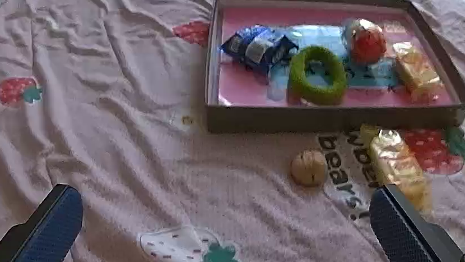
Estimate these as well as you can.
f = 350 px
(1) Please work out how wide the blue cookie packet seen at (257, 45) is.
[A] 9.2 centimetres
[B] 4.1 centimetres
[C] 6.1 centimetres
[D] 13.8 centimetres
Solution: [C] 6.1 centimetres
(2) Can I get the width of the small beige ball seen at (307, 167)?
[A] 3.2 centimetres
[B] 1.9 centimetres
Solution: [A] 3.2 centimetres
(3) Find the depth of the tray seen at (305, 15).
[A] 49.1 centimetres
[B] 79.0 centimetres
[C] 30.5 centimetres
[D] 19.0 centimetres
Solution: [A] 49.1 centimetres
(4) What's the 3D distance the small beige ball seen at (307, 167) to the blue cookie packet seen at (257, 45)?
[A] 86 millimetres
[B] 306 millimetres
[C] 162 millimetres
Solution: [C] 162 millimetres
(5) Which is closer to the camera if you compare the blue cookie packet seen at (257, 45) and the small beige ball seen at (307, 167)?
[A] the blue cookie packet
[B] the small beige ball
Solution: [B] the small beige ball
